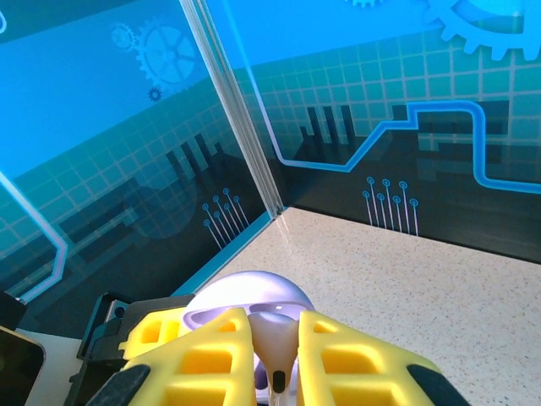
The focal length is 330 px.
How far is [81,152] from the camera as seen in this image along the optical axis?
0.646m

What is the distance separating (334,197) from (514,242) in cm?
37.9

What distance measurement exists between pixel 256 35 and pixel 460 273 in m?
0.622

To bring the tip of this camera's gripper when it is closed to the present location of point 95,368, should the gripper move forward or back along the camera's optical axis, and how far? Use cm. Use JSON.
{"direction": "forward", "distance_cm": 5.3}

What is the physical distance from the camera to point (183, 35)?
743 millimetres

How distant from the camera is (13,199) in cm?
58.4

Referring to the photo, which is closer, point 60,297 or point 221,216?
point 60,297

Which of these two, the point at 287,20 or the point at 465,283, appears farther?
the point at 287,20

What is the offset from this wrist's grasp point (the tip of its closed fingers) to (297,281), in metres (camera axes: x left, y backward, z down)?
(-0.055, -0.624, 0.127)

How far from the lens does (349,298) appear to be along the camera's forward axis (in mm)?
636

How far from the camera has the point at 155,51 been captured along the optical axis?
2.327ft

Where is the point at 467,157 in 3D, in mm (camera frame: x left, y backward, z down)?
(-326, -545, -81)

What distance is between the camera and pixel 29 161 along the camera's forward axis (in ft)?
1.938

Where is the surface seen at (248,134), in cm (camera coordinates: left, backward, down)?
(6.1, -88.9, -19.4)

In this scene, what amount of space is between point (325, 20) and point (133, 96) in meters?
0.416

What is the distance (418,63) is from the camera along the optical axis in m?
0.514

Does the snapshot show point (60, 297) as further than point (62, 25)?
Yes

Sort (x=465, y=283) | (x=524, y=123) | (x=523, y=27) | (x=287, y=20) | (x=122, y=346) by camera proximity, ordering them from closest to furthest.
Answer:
(x=122, y=346)
(x=523, y=27)
(x=524, y=123)
(x=465, y=283)
(x=287, y=20)

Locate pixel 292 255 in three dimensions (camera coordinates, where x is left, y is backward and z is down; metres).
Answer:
(-0.049, -0.794, 0.116)

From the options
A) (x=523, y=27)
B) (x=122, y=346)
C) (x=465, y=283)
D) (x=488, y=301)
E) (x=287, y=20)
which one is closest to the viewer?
(x=122, y=346)

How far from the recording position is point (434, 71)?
505 mm

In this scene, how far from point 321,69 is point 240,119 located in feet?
0.953

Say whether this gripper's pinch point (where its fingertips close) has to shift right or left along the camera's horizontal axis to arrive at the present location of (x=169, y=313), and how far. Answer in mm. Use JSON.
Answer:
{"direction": "left", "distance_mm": 46}

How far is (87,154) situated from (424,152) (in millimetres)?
645

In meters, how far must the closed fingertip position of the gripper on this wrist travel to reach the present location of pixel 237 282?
0.026

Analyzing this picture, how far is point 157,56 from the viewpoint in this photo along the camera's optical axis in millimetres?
714

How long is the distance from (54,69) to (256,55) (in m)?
0.396
